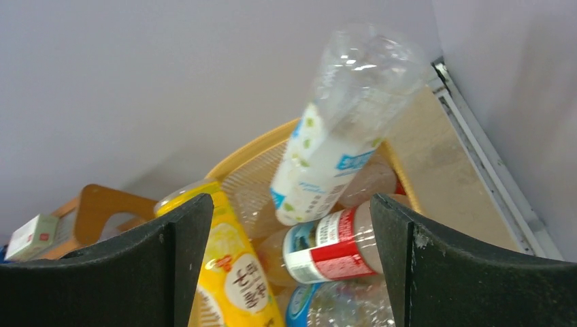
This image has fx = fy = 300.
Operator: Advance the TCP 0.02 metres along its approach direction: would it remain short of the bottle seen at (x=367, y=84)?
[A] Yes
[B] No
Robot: A
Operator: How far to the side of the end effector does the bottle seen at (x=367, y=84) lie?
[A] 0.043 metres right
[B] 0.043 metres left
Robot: A
